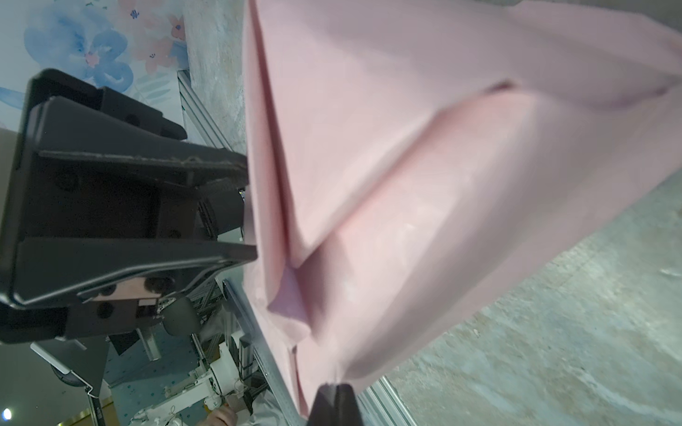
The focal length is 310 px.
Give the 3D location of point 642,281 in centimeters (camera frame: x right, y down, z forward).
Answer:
(13.3, 2.9, 14.0)

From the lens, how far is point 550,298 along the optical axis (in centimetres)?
17.4

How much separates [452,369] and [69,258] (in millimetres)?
257

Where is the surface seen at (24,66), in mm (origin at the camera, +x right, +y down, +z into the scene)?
(-479, -208, 471)

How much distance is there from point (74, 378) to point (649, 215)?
83.7cm

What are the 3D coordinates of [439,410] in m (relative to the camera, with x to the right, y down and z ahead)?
(0.089, 0.169, 0.283)

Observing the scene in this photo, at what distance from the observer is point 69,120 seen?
0.347 feet

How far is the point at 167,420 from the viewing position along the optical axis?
862 mm

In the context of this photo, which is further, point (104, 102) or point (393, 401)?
point (393, 401)

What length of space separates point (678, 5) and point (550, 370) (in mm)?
171

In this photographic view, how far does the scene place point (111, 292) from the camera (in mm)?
129

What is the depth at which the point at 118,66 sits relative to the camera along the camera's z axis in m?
0.55

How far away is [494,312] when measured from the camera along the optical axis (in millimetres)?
206

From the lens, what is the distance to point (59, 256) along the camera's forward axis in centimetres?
10.0

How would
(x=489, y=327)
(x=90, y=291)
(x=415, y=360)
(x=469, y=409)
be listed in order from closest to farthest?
(x=90, y=291)
(x=489, y=327)
(x=469, y=409)
(x=415, y=360)

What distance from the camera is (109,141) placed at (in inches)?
4.08

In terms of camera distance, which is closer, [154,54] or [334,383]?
[334,383]

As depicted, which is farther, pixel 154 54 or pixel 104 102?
pixel 154 54

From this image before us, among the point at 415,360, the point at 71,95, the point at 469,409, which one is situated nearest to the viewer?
the point at 71,95

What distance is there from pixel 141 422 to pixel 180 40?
36.96 inches

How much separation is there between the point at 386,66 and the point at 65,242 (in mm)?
114

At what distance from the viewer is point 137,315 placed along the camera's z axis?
5.72 inches

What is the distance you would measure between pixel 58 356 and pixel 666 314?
83.9 cm
